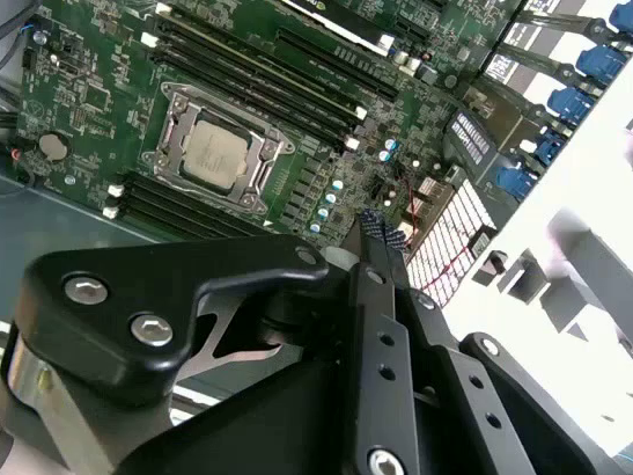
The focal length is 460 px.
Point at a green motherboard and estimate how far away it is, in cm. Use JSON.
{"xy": [155, 101], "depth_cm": 23.2}
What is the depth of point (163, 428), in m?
0.070
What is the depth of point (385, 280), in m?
0.121
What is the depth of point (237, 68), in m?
0.223
